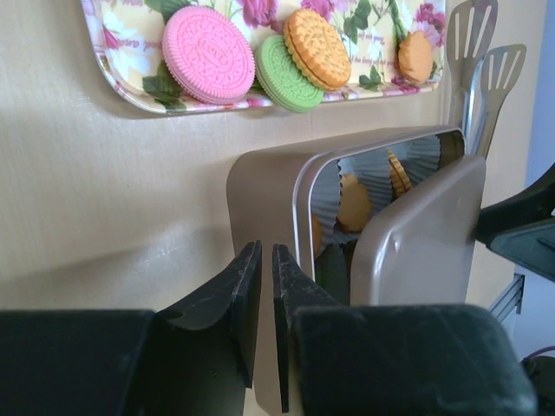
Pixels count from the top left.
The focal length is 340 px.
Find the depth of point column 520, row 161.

approximately 0.603 m

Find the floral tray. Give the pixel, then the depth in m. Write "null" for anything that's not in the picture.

column 117, row 52, 0.139 m

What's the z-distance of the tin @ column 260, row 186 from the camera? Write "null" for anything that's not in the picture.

approximately 0.170 m

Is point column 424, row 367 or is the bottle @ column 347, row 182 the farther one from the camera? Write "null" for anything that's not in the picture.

null

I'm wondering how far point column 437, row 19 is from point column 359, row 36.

approximately 0.109 m

